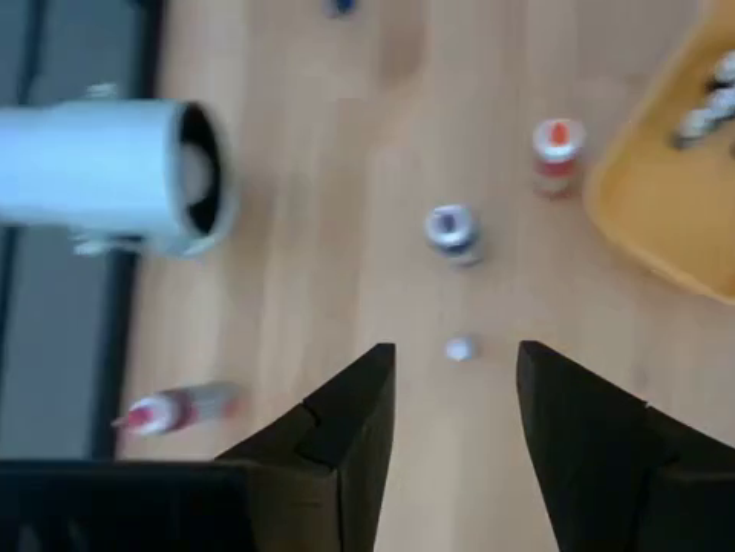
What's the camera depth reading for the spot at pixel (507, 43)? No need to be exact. 0.45m
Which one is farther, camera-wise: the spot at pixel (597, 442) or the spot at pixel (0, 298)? The spot at pixel (0, 298)
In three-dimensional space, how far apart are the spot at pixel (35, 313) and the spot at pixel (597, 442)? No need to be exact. 0.62m
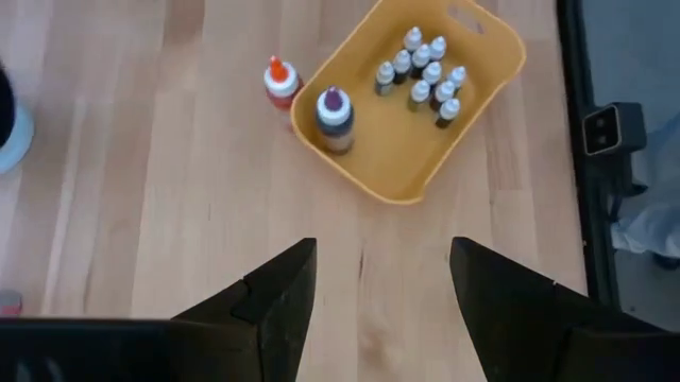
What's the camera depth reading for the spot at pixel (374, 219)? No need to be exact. 0.37m
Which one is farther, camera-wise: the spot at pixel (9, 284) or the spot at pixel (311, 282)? The spot at pixel (9, 284)
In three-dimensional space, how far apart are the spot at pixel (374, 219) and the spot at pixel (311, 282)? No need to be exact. 0.28m
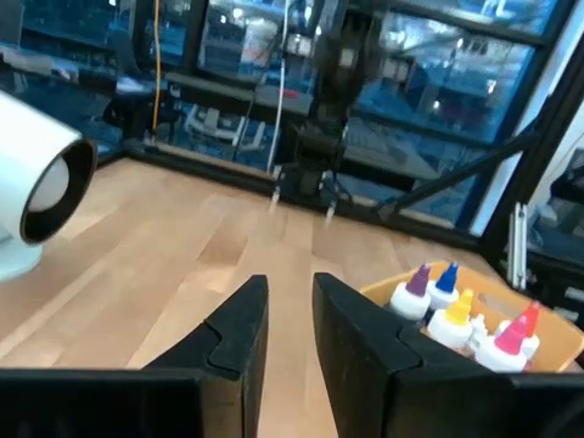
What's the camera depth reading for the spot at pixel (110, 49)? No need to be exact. 2.63m
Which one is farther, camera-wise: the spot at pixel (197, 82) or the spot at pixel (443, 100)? The spot at pixel (443, 100)
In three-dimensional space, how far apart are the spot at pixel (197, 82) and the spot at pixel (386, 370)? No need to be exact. 1.13m
